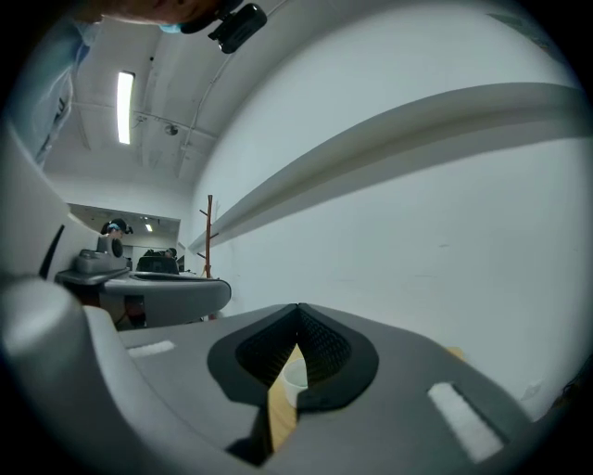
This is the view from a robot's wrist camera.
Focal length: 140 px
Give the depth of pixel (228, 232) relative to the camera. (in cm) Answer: Depth: 131cm.
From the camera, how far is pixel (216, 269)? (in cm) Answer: Looks like 150cm.
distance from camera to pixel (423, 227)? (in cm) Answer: Maybe 35cm.
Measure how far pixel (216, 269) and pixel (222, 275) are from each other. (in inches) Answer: About 9in apart.
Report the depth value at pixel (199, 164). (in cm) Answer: Somewhere near 244cm.
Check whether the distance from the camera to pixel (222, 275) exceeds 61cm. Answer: yes
